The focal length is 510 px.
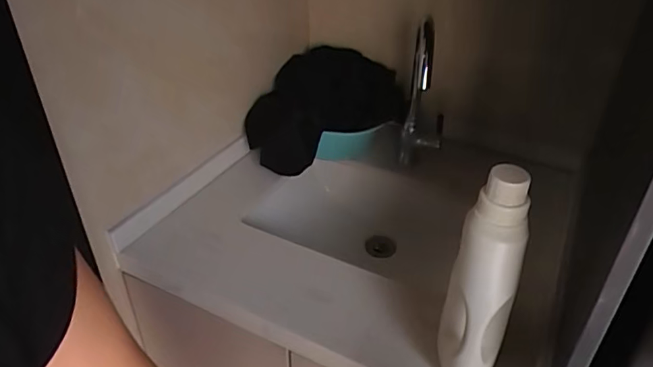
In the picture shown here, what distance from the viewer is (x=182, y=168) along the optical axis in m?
0.91

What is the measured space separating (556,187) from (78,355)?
3.606 feet

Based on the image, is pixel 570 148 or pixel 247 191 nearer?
pixel 247 191

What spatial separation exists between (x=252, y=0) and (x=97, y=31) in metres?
0.37

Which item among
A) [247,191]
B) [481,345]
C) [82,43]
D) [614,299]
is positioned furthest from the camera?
[247,191]

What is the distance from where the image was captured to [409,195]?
1.10m

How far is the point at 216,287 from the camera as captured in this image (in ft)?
2.84

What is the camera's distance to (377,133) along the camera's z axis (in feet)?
3.51

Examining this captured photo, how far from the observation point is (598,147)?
1.10 metres

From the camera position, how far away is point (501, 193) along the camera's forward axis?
0.60m

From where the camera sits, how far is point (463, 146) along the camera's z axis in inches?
45.90

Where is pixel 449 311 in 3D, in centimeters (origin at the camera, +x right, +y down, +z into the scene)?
(16.4, 17.0, 68.1)

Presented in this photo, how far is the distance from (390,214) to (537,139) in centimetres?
38.1

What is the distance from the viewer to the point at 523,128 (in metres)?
1.14

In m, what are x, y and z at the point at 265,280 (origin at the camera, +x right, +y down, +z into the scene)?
(-0.105, 0.167, 0.877)

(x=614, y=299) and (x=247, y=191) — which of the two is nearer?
(x=614, y=299)

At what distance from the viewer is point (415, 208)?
43.32 inches

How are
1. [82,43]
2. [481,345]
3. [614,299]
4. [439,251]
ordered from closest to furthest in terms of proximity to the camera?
[614,299], [481,345], [82,43], [439,251]

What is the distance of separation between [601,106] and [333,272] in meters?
0.69

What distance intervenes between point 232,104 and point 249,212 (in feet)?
0.81

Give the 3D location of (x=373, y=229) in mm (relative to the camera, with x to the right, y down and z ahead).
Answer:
(102, 101, 1114)

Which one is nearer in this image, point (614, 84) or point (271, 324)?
point (271, 324)

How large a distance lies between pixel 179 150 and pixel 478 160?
2.206 ft
